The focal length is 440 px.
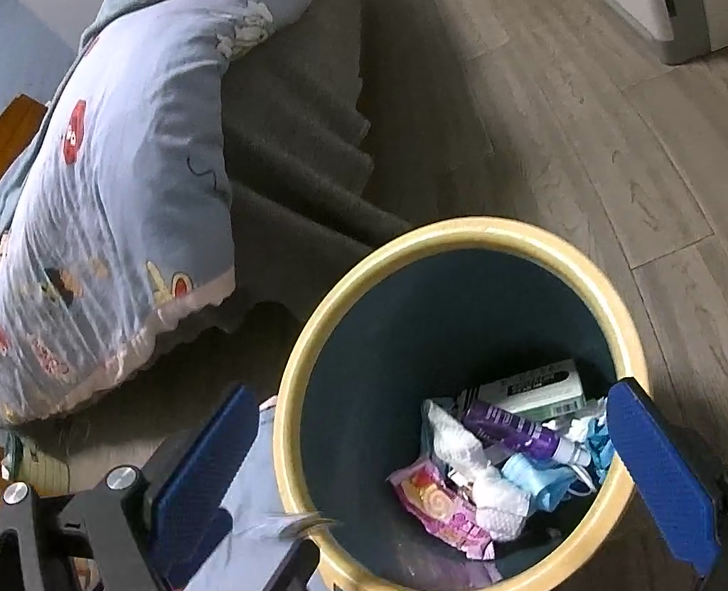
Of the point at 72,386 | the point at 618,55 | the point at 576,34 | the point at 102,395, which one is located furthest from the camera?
the point at 102,395

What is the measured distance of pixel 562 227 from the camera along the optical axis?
0.526m

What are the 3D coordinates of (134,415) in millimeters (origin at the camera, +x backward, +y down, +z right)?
(-1066, 334, -645)

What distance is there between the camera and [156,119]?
0.973 feet

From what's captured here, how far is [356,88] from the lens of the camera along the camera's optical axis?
0.732 m

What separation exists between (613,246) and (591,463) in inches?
10.74

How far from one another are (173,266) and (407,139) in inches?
24.15

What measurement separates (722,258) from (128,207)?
1.963 feet

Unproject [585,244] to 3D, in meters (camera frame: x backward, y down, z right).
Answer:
(-0.496, -0.062, 0.276)

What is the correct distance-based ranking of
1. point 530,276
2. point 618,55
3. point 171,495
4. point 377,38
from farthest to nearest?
1. point 377,38
2. point 618,55
3. point 530,276
4. point 171,495

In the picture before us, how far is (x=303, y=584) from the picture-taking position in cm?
15.2

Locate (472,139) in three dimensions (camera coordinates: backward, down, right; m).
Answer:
(-0.701, -0.269, 0.182)

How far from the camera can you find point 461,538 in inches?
12.34

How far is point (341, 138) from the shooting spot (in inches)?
23.49

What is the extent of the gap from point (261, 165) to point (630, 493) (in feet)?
1.371

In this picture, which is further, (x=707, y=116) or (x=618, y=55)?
(x=618, y=55)

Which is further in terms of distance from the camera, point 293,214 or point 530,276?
point 293,214

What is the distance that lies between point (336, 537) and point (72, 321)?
63.5 cm

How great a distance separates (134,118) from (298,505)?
12.54 inches

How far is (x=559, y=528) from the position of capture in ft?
1.129

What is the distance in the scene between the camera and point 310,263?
19.64 inches

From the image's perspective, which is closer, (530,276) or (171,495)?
(171,495)

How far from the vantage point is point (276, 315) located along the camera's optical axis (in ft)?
2.681
